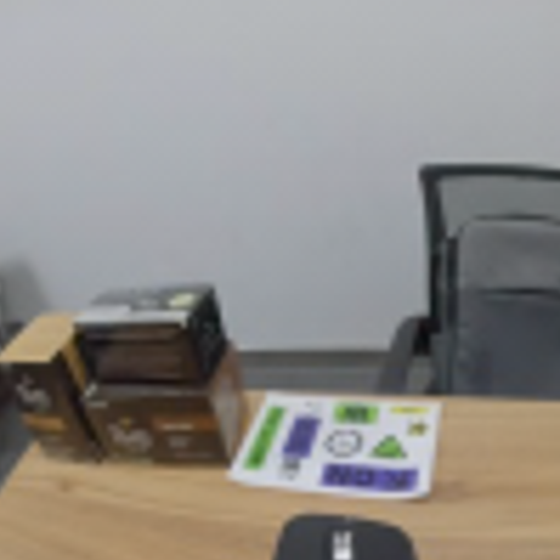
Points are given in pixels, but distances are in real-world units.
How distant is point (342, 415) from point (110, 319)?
0.270 metres

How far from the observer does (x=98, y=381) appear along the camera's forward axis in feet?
1.584

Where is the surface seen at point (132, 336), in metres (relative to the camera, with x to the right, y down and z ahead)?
(-0.136, 0.046, 0.443)

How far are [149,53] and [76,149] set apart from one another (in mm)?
472

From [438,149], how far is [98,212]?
4.095 ft

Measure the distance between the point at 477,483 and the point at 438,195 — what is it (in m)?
0.663

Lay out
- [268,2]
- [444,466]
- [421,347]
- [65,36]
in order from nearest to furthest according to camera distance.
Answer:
[444,466]
[421,347]
[268,2]
[65,36]

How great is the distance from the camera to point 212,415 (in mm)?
454

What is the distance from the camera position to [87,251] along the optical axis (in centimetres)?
194.1

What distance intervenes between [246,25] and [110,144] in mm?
647

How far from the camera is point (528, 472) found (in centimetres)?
40.4

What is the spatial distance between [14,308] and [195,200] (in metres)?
1.141

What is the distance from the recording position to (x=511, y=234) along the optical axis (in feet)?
2.651

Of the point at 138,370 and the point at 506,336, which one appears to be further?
the point at 506,336

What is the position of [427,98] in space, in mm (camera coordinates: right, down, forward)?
(417, -576, 1404)

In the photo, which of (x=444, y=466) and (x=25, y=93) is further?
(x=25, y=93)

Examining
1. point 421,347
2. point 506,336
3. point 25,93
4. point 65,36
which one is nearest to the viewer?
point 506,336

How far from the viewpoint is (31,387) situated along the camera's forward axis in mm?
476

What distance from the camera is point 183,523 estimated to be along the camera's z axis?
1.387 ft

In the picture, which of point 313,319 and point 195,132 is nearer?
point 195,132

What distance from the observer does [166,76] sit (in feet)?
5.138

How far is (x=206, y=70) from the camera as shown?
5.021 feet

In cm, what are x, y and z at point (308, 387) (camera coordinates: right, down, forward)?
(10.3, 39.7, 181.4)
